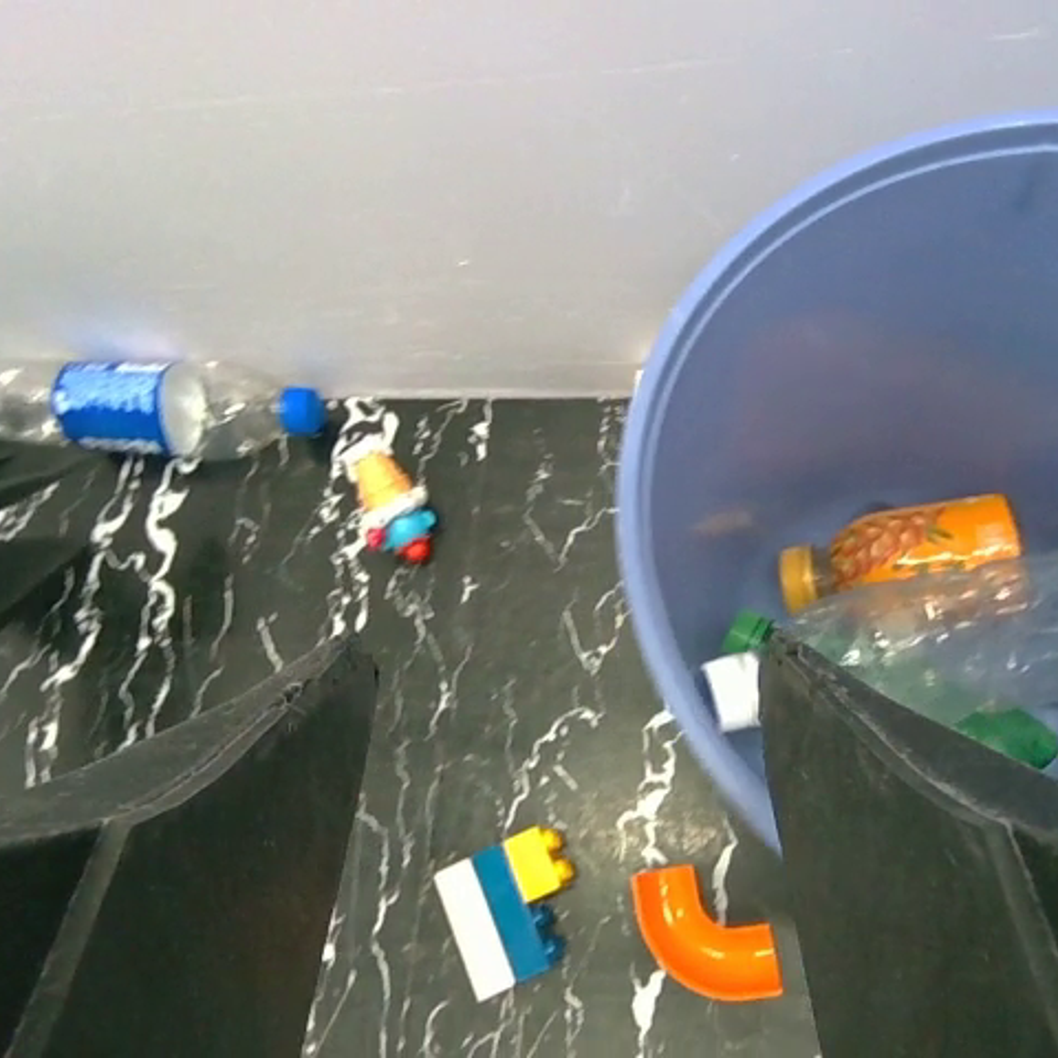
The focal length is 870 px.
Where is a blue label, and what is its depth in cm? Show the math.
Position in the image: (102, 402)
Edge pixels: (110, 362), (110, 450)
Apparent size = 450 - 362 = 88 px
True size ≈ 5.8 cm
Depth = focal length × true size / apparent size = 870 × 5.8 / 88 = 57.3 cm
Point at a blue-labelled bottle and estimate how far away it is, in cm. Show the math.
Position in the image: (186, 408)
Edge pixels: (149, 451), (150, 361)
Apparent size = √((150 - 149)² + (451 - 361)²) = 90 px
True size ≈ 5.9 cm
Depth = focal length × true size / apparent size = 870 × 5.9 / 90 = 57.0 cm
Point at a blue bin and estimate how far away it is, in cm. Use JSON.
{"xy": [1019, 307], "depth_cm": 31.7}
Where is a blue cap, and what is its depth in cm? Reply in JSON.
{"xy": [298, 408], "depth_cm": 55.3}
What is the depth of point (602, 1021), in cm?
43.5
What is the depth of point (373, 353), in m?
0.545
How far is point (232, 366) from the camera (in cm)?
57.4
